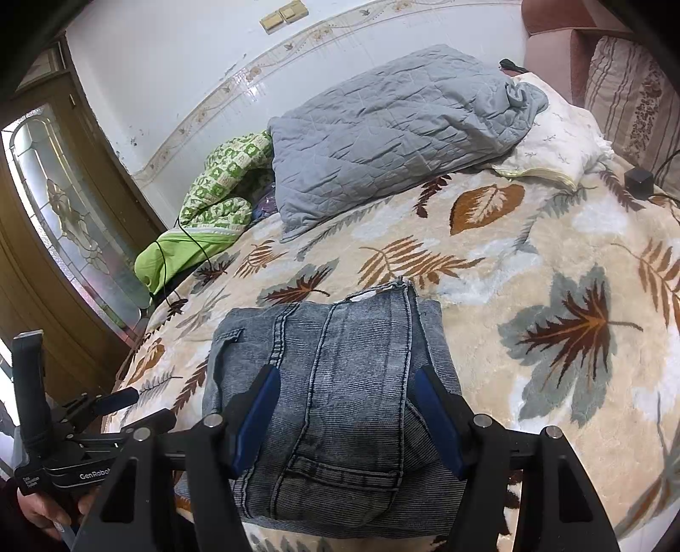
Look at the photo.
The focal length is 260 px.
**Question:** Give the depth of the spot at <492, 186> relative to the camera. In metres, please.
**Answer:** About 0.364 m from the camera.

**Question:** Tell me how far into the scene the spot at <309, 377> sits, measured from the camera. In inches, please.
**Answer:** About 7.1 in.

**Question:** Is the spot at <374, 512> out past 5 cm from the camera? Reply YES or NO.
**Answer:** YES

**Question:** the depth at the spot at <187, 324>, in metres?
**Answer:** 0.509 m.

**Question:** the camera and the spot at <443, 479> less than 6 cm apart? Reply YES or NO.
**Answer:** NO

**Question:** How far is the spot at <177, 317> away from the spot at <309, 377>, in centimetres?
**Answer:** About 56.4 cm, straight-line.

